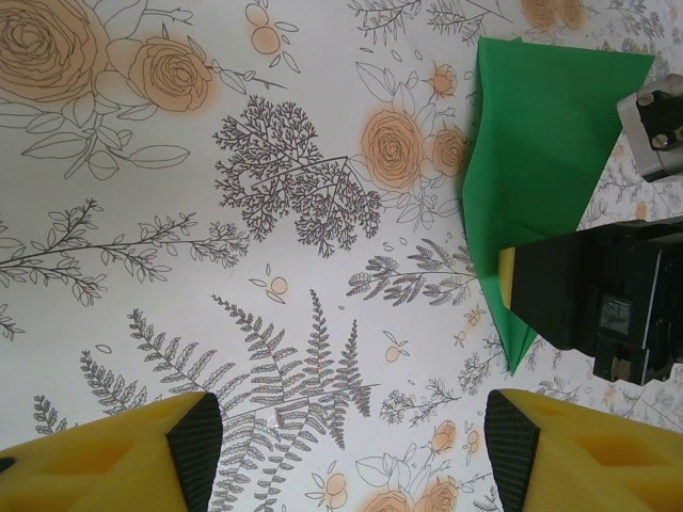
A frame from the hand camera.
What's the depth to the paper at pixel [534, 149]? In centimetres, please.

24.6 centimetres.

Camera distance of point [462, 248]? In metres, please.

0.241 metres.

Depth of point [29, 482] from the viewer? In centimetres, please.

5.9 centimetres.

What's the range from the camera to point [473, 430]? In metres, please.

0.250 metres.

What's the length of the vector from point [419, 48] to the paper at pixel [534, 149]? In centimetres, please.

9.1 centimetres.

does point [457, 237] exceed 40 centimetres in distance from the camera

Nope.

